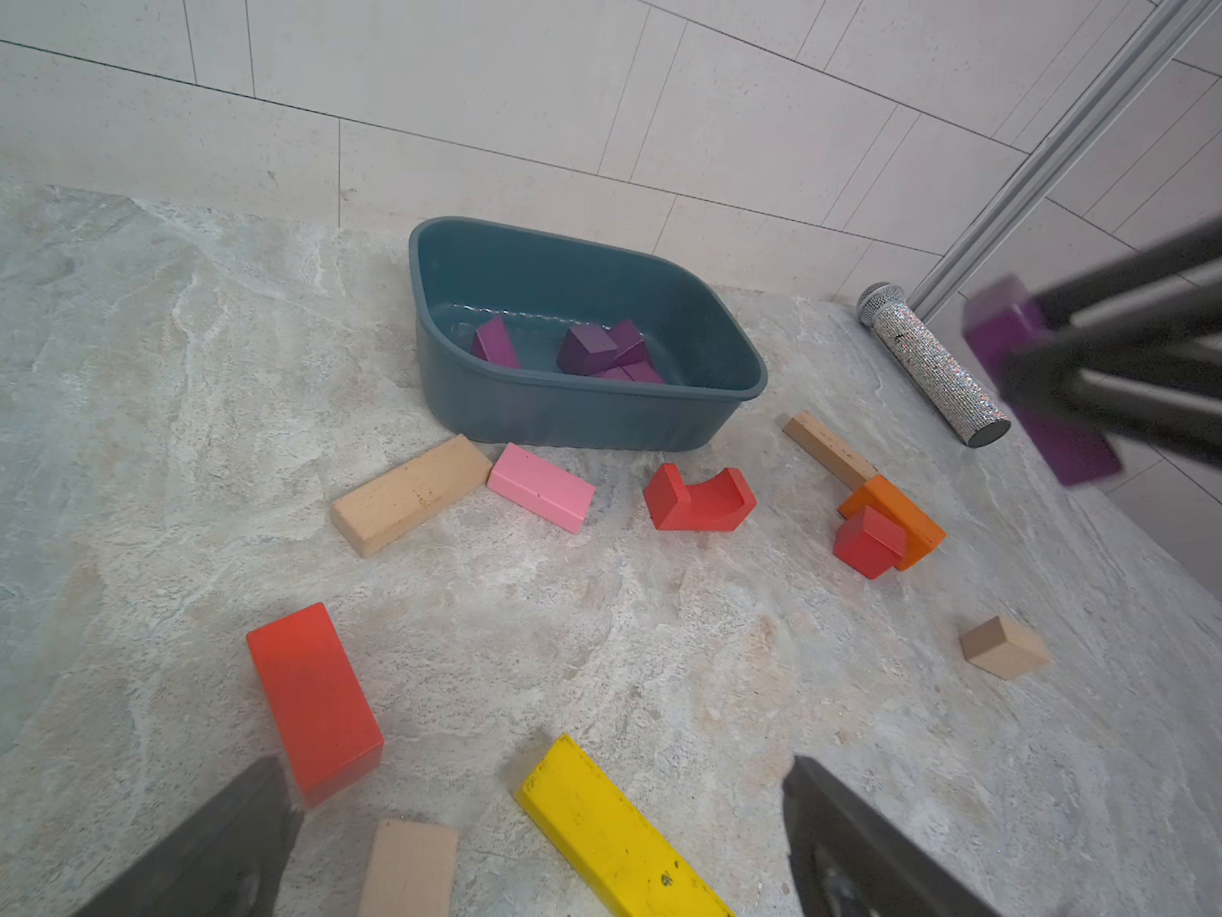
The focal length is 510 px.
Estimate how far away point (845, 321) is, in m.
0.66
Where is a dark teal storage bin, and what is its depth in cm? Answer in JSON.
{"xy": [485, 269], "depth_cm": 41.9}
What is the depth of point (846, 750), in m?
0.28
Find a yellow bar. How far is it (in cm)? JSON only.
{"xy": [617, 851], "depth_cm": 20.1}
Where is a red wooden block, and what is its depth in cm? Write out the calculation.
Location: (311, 689)
Opposite edges: (280, 619), (349, 784)
Size in pixels = sqrt((349 - 280)**2 + (784 - 619)**2) = 179 px
Physical size ~ 6.6 cm
Distance = focal length * physical size / size in pixels = 510 * 6.6 / 179 = 18.8 cm
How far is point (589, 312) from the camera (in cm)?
46.1
